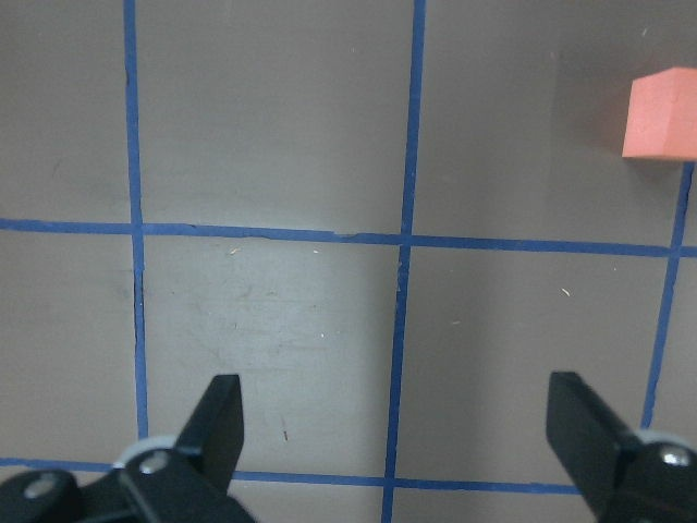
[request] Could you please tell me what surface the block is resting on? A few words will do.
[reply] On the grey floor
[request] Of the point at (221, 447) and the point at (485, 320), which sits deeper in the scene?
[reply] the point at (485, 320)
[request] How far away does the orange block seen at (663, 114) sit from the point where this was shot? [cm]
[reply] 38.3 cm
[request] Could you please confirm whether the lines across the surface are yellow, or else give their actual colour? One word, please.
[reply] Blue
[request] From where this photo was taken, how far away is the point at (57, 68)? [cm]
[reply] 43.1 cm
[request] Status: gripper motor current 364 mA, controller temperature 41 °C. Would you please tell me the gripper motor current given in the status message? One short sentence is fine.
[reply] The gripper motor current is 364 mA.
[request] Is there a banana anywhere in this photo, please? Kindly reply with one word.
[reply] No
